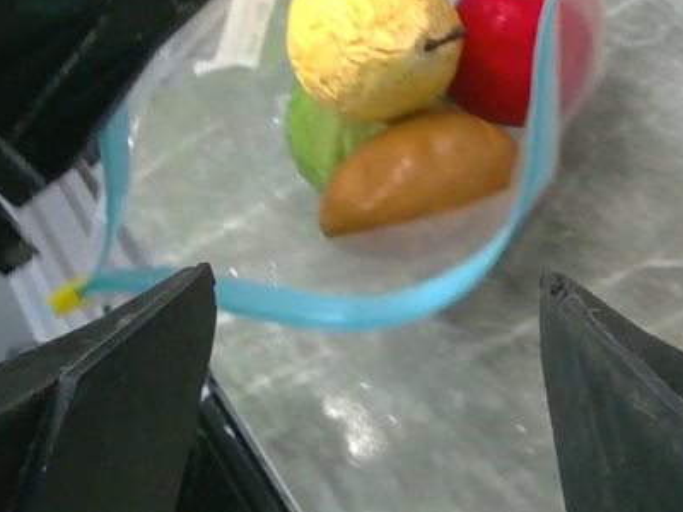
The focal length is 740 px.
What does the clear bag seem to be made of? Thin transparent plastic
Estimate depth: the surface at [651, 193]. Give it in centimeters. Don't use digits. Thirty-six centimetres
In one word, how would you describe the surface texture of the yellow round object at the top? Crinkled
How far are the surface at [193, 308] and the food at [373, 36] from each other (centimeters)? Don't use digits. Seventeen centimetres
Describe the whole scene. An open clear zip-style bag with a blue strip along its opening lies on a shiny grey surface. Inside are a yellow round item with a dark stem, a red item, a green item and a brown bun-like item. Dark gripper fingers reach in from the lower left and right, and more dark equipment shows at the upper left.
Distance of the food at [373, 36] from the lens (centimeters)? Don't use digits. Twenty-seven centimetres
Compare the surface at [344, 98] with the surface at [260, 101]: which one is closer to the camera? The surface at [344, 98]
